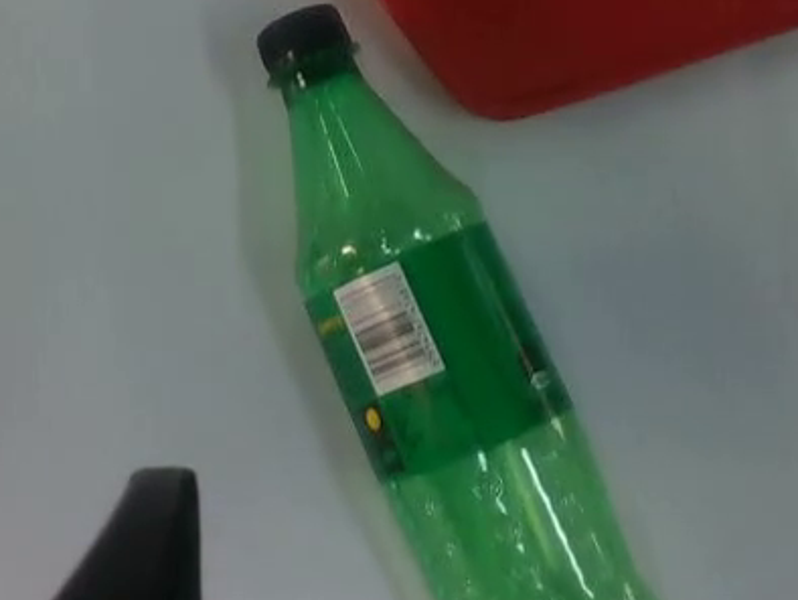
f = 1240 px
### Let me know the depth of the bottle seen at (x=458, y=402). No need to be exact. Spell it out.
Thirty-six centimetres.

### gripper aperture needed for the green label seen at (x=436, y=355)? No need to be exact. Spell it out.
Six centimetres.

### please estimate depth for the green label seen at (x=436, y=355)
No need to be exact. Spell it out.
Thirty-six centimetres.

